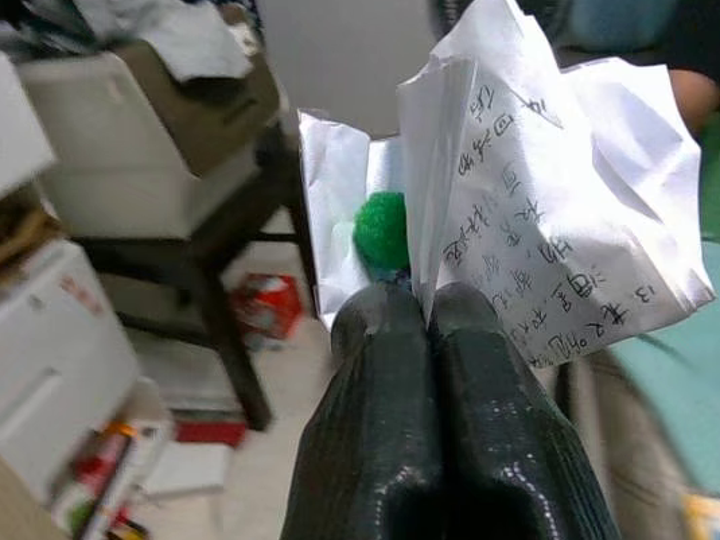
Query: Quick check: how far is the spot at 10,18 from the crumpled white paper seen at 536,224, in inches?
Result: 35.2 in
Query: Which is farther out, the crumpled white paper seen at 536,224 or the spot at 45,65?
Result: The spot at 45,65
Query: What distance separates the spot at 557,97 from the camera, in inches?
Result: 4.3 in
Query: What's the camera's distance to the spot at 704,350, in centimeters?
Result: 57.7 cm
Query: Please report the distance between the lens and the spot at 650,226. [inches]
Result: 4.0 in
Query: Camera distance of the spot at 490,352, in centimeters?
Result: 7.0 cm
